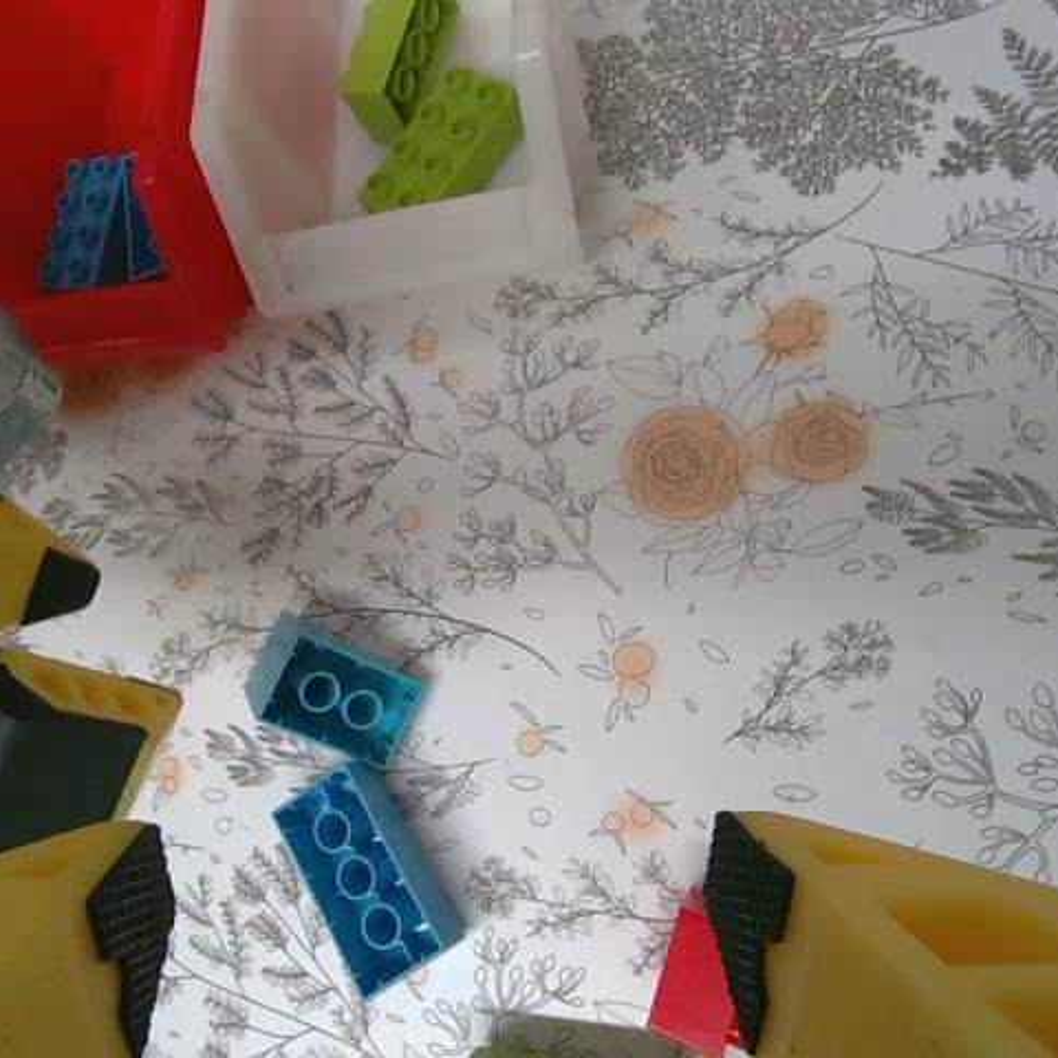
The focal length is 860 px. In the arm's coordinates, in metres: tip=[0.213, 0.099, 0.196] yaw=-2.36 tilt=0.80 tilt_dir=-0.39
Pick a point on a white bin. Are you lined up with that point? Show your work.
White bin: pixel (285, 155)
Going straight down, the gripper lands at: (661, 803)
Offset right in the image ≈ -0.110 m
Offset up in the image ≈ 0.234 m
Image right, in the arm's axes = (cos(yaw), sin(yaw)) = (cos(-2.36), sin(-2.36)) = (-0.710, -0.704)
Image up, in the arm's axes = (-sin(yaw), cos(yaw)) = (0.704, -0.710)
Move = offset right · image right + offset up · image up = -0.110 · (-0.710, -0.704) + 0.234 · (0.704, -0.710) = (0.243, -0.089) m
Target = tip + move = (0.213, 0.099) + (0.243, -0.089) = (0.456, 0.010) m
Distance to move = √(0.243² + (-0.089)²) = 0.259 m
Lined up (within 0.02 m)? 0.259 ≥ 0.02, so no
